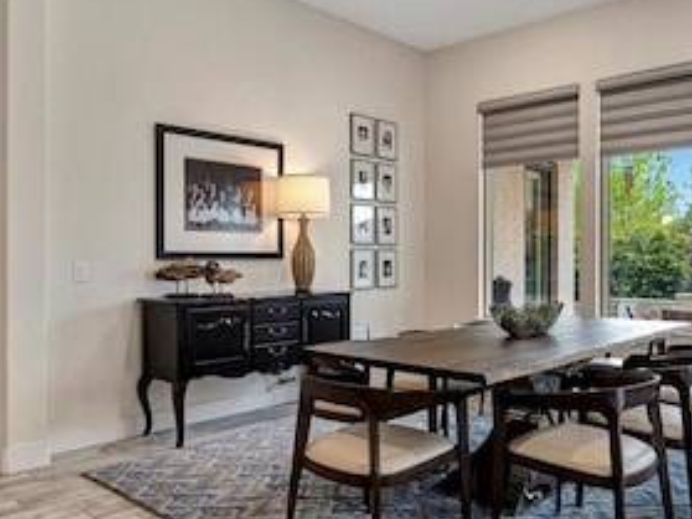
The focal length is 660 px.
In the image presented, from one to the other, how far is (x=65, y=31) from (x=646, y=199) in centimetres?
409

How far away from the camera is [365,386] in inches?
92.5

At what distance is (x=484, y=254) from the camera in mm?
5820

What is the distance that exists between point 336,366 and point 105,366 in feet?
6.38

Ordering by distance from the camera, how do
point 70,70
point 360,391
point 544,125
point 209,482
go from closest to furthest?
1. point 360,391
2. point 209,482
3. point 70,70
4. point 544,125

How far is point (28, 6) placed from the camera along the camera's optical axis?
144 inches

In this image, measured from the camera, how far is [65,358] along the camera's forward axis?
12.9 ft

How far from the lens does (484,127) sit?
577cm

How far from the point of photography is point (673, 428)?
102 inches

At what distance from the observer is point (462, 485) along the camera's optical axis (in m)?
2.47

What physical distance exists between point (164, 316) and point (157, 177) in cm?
92

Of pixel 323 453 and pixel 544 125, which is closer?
pixel 323 453

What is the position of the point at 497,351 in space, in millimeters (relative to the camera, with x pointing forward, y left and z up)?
(2759, -657, -391)

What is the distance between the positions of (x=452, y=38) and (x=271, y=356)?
3322 millimetres

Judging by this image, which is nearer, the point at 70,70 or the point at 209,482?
the point at 209,482

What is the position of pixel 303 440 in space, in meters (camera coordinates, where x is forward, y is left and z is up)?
(2.44, 0.14, -0.66)

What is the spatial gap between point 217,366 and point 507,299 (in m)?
2.77

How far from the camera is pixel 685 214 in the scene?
4.60 m

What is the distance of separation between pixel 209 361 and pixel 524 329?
1.91m

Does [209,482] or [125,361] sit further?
[125,361]

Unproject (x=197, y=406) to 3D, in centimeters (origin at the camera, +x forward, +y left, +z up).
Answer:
(453, 98, -99)

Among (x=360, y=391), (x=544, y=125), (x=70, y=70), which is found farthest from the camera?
(x=544, y=125)

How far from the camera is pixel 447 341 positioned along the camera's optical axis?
10.1 ft
